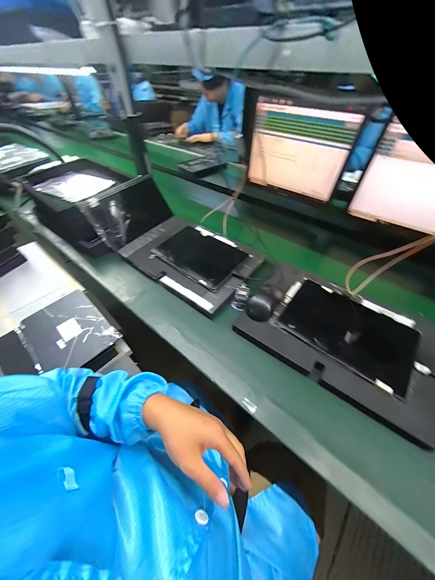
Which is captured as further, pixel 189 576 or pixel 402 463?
pixel 402 463

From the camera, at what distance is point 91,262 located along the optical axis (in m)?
0.641

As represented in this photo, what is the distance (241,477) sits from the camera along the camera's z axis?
282mm

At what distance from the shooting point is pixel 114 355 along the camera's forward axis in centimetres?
56.4

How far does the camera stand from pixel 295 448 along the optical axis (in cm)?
34.5

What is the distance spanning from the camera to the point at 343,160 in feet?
2.050

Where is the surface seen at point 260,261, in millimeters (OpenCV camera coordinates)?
(124, -82, 586)

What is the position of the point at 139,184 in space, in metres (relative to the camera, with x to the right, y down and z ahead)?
(-0.258, -0.352, 0.677)

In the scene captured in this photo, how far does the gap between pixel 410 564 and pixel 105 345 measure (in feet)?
3.405

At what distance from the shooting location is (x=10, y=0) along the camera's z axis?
566 millimetres

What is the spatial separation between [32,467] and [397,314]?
65.3cm

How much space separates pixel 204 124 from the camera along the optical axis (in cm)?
143.6

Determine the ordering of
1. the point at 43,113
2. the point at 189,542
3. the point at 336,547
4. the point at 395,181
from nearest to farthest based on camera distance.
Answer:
the point at 189,542 < the point at 395,181 < the point at 336,547 < the point at 43,113

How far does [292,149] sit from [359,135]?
0.679 feet

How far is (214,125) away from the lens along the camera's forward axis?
1.426 m

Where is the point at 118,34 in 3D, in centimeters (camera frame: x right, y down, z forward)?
(-23.8, -61.2, 48.8)

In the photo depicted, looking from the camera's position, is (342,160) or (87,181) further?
(87,181)

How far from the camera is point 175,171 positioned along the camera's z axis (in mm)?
1048

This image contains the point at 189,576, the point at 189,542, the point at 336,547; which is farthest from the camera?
the point at 336,547

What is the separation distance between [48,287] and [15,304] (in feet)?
0.400

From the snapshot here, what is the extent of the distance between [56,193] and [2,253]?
11.95 inches

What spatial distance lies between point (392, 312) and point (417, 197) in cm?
36.1

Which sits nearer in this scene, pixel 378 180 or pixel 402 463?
pixel 402 463
